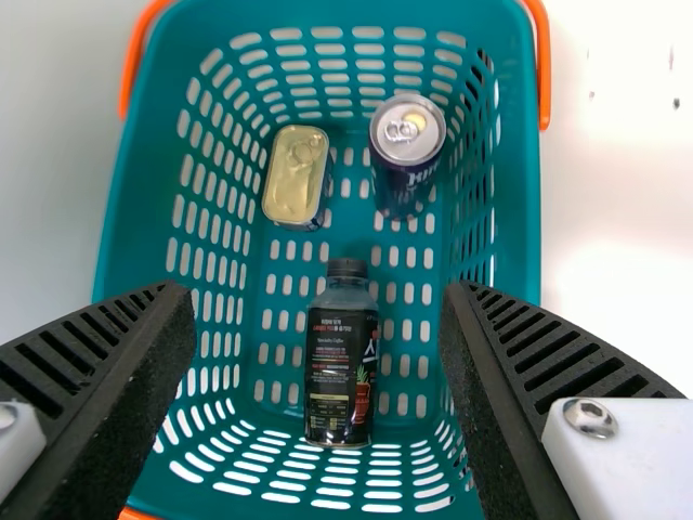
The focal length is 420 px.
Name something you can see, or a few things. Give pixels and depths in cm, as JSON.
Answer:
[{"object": "coffee bottle", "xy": [342, 363], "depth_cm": 36.1}]

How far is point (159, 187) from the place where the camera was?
305 millimetres

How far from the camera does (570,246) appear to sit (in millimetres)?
292

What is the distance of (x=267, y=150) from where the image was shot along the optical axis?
0.470 metres

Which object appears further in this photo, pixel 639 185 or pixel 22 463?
pixel 639 185

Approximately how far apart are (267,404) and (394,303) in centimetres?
16.6

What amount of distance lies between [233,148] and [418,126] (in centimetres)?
19.0

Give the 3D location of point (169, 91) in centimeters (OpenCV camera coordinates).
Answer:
(-13.2, -12.1, 31.2)

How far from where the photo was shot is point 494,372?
0.276ft

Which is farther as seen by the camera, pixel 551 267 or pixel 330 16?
pixel 330 16

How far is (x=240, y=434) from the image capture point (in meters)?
0.377

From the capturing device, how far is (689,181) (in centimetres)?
29.2

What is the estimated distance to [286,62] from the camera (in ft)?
1.272

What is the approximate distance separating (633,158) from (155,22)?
35.8cm

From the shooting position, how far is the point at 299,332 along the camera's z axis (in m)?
0.442

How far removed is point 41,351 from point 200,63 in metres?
0.322

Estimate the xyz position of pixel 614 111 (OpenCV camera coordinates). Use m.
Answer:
(0.196, -0.105, 0.307)
